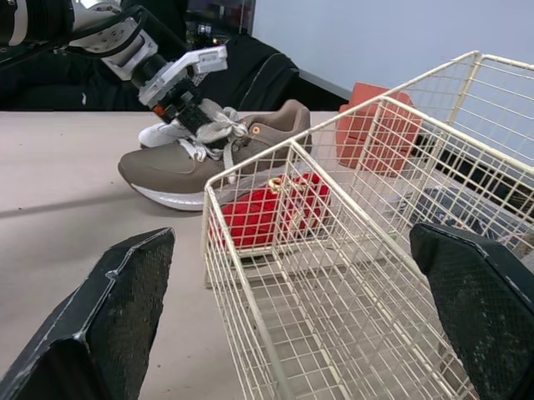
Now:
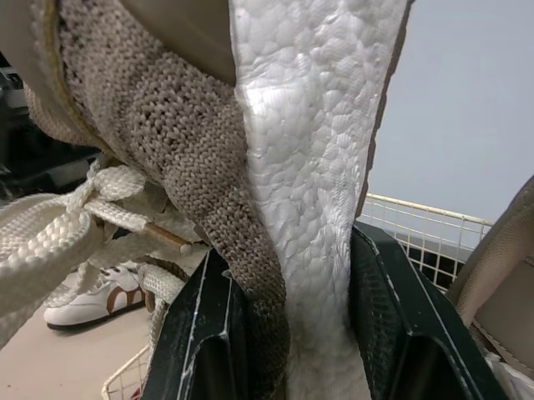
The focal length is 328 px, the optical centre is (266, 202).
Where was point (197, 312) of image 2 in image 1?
moved
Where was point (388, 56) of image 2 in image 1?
moved
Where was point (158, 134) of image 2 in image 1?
moved
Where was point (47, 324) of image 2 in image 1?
[140, 147]
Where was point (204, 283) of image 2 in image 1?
on the gripper
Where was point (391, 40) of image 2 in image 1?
moved
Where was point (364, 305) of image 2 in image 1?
on the gripper
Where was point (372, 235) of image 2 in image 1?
on the gripper
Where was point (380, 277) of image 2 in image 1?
on the gripper
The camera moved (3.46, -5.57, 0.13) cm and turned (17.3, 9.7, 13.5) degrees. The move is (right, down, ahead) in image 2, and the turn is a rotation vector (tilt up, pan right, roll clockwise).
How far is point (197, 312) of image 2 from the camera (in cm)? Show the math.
In image 1: it moved, so can't triangulate
Depth by eye ≈ 6.0 cm
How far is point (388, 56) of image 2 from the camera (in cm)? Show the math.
In image 1: it moved, so can't triangulate
Depth by eye ≈ 6.8 cm
